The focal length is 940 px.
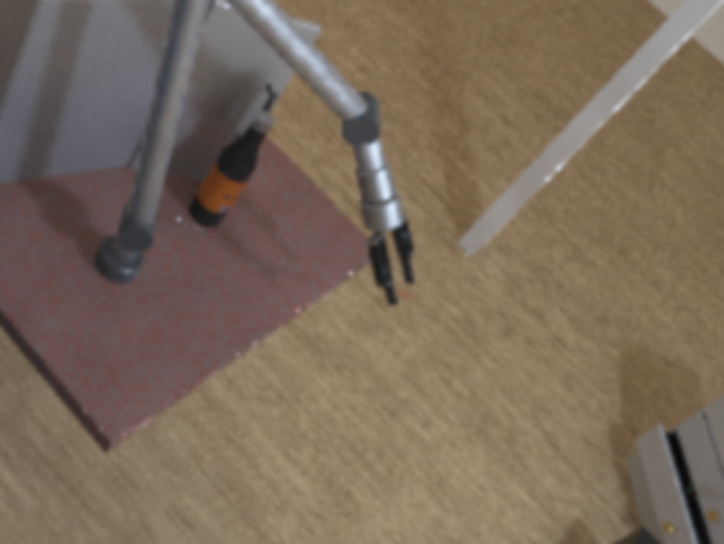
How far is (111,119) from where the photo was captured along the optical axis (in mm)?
1382

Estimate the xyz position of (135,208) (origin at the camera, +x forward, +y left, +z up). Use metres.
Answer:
(1.260, 0.315, 0.088)

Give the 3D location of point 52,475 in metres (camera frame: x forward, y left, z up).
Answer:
(1.814, 0.618, -0.402)

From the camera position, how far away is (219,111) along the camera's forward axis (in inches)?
57.35

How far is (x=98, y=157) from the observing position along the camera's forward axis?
1.44 m

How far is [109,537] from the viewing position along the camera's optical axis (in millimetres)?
1804

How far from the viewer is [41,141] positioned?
1325 millimetres

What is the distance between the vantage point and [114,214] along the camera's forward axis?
1.43 m

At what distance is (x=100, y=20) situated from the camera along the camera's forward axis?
118.8cm

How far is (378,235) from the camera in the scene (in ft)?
4.38

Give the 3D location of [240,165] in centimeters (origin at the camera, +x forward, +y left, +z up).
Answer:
(142.9, 19.1, 16.6)

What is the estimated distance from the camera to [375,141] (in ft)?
4.21
